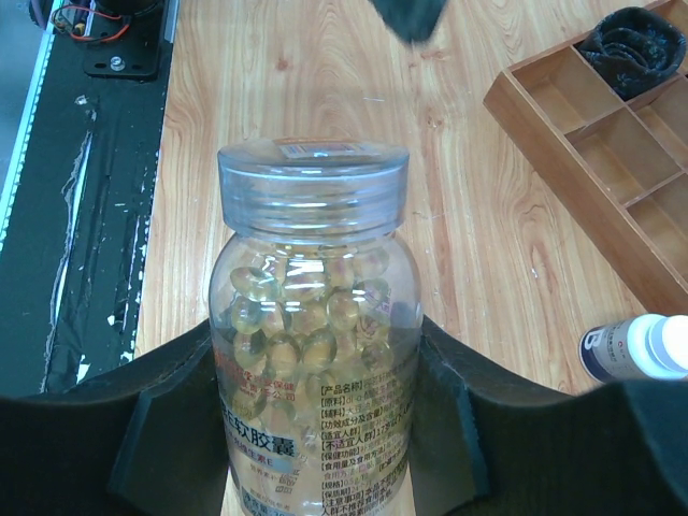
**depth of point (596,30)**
~411 mm

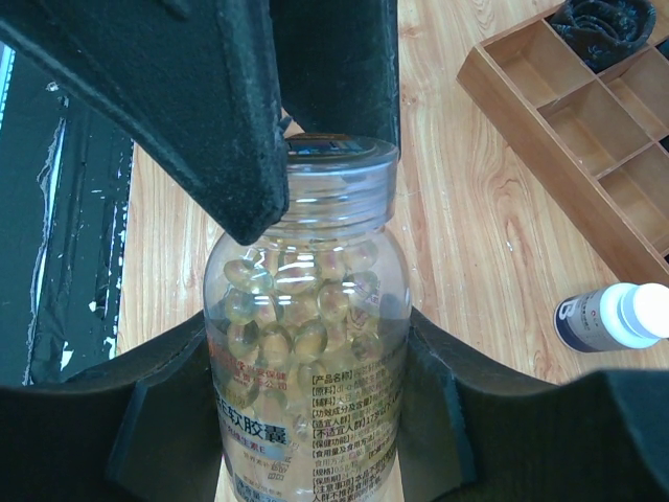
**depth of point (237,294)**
~84 mm

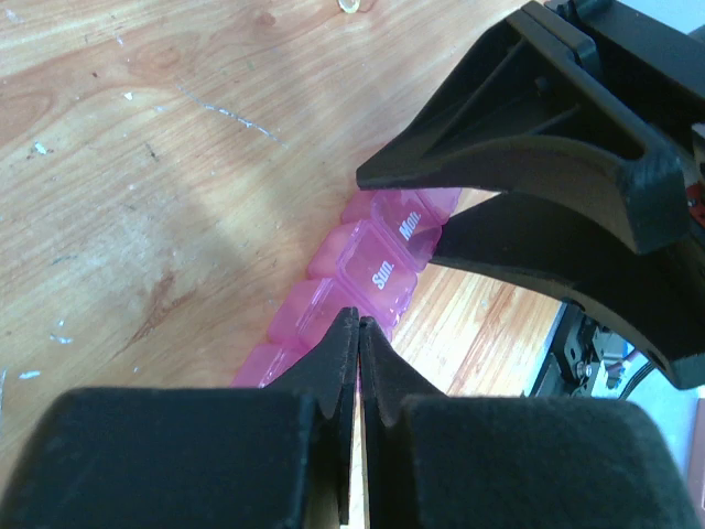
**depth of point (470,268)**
~179 mm

